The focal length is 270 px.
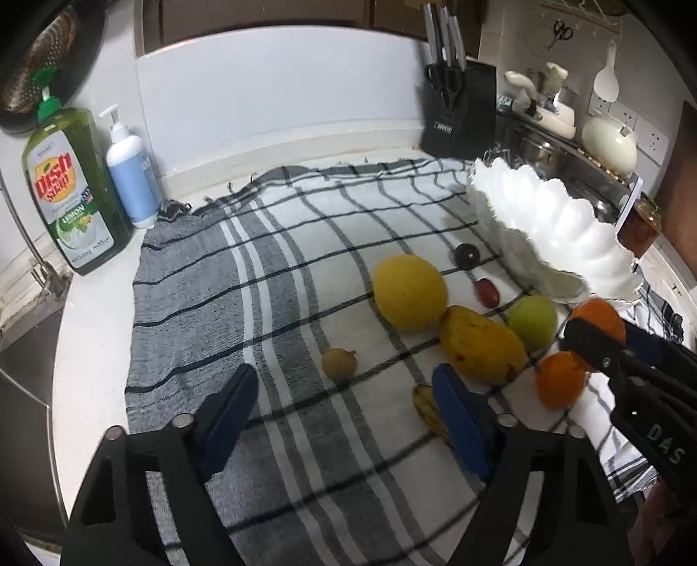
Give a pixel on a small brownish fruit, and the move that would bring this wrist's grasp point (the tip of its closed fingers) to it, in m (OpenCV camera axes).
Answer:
[340,364], offset (-0.003, 0.010, 0.042)

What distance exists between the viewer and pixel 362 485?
0.439ft

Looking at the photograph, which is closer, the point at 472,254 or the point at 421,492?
the point at 421,492

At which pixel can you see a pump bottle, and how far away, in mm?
(131, 174), 234 mm

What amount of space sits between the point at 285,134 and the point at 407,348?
0.386 metres

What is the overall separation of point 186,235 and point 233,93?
9.05 inches

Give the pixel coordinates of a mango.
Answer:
[482,344]

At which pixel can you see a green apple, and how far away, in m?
(532, 322), 0.176 m

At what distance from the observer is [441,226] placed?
1.010 feet

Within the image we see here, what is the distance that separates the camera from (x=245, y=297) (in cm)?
22.5

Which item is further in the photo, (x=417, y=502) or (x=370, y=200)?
(x=370, y=200)

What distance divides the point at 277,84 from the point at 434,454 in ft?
1.603

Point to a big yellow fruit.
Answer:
[410, 292]

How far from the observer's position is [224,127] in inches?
12.69

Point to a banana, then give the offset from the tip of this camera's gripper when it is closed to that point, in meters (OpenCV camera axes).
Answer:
[425,407], offset (0.049, 0.034, 0.019)

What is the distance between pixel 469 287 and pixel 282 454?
219mm

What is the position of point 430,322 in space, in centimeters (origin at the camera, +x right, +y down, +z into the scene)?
(6.1, 2.0, 18.6)

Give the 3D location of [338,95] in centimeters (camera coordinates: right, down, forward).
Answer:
(-1.2, -34.6, 36.9)

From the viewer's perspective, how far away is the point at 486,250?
282 millimetres

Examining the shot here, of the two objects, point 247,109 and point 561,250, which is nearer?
point 561,250

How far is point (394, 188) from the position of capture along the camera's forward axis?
1.176ft

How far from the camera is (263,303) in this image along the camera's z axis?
0.727ft

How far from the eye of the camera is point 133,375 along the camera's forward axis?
0.160m
